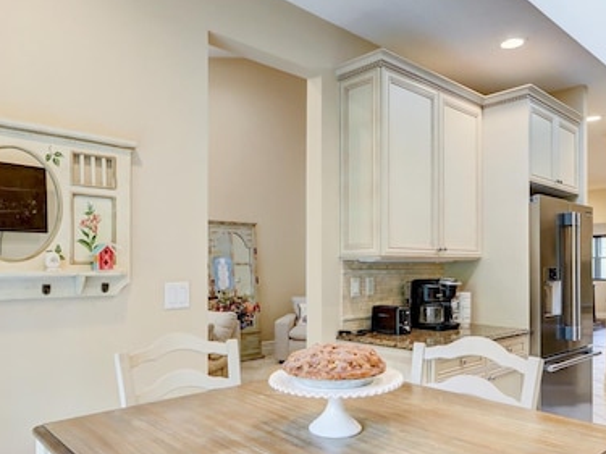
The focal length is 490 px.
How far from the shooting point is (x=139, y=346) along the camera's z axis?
2.11m

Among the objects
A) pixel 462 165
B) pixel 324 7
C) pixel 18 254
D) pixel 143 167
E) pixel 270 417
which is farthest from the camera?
pixel 462 165

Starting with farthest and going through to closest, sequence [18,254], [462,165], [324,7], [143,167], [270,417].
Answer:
[462,165], [324,7], [143,167], [18,254], [270,417]

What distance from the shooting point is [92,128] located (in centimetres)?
205

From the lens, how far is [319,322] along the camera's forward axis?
9.44ft

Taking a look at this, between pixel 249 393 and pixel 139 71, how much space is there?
1.45m

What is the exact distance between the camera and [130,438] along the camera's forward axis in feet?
4.07

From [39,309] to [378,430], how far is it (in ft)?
4.44

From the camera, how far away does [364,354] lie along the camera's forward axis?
1.29 meters

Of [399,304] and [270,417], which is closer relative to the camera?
[270,417]

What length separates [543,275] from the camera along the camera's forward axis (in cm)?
313

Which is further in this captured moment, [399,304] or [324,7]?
[399,304]

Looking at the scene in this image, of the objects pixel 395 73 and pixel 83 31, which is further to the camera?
pixel 395 73

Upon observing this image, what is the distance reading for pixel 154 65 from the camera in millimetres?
2253

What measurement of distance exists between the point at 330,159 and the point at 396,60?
26.6 inches

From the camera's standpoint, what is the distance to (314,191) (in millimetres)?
2936

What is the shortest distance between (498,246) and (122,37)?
2.62 m

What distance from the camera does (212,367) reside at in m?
4.01

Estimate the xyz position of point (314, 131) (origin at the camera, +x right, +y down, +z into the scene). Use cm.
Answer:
(8, -57, 298)

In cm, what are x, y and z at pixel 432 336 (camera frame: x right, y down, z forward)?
(78, 66, 285)

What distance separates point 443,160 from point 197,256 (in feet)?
5.73

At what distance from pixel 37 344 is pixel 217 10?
67.7 inches

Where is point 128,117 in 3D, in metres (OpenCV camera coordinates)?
(-0.73, -0.46, 2.15)
